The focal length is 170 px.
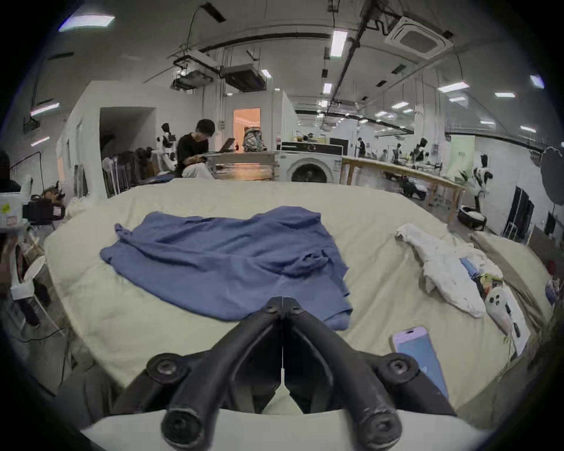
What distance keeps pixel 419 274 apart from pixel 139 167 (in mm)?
5754

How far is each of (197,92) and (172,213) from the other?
22.994 feet

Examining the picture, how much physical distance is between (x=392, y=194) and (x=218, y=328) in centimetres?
114.2

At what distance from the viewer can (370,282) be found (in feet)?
0.95

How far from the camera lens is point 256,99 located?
515.0cm

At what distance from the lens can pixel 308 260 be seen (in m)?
0.32

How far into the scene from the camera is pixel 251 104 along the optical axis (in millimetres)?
5263

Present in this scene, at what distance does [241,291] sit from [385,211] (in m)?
0.65

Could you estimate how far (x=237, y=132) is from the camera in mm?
5872

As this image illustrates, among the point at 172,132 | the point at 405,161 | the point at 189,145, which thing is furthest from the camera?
the point at 405,161

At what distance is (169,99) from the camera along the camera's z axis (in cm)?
348.9

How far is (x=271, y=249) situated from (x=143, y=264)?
1.034 feet

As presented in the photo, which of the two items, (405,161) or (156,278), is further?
(405,161)

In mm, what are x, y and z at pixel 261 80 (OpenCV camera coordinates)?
(-730, -5286, 4515)

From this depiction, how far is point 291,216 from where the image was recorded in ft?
1.56

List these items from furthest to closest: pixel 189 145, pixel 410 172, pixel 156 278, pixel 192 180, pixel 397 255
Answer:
pixel 189 145, pixel 410 172, pixel 192 180, pixel 397 255, pixel 156 278

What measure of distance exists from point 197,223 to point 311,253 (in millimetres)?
351

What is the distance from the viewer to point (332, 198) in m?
0.75

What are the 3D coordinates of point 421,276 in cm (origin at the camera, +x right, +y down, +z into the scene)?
(31.4, 11.5, 28.0)

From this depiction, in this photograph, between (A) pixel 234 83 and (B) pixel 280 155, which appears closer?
(B) pixel 280 155

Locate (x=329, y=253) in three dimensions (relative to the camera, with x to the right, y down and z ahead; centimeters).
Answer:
(10.6, 6.2, 36.0)

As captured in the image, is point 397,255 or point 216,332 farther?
point 397,255

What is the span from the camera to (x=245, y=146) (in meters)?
1.71
